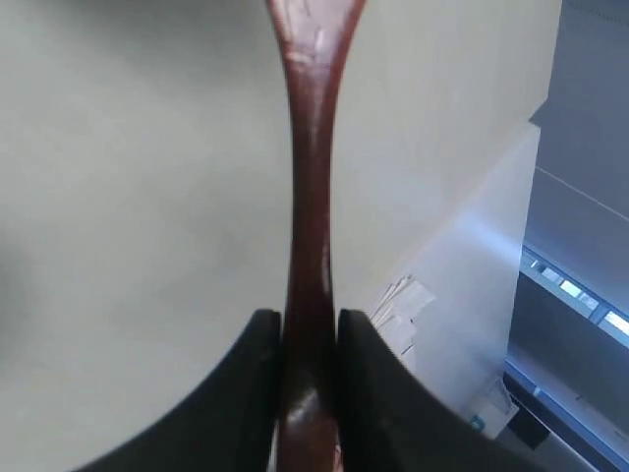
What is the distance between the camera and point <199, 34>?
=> 20.4 centimeters from the camera.
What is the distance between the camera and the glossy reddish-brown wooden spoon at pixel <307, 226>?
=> 10.0 centimeters from the camera.
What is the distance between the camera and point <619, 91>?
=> 92.2 centimeters from the camera.
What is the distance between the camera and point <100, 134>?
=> 19.9 centimeters from the camera.
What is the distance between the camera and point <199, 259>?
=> 28.6 centimeters from the camera.
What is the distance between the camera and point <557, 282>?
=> 192.3 centimeters from the camera.
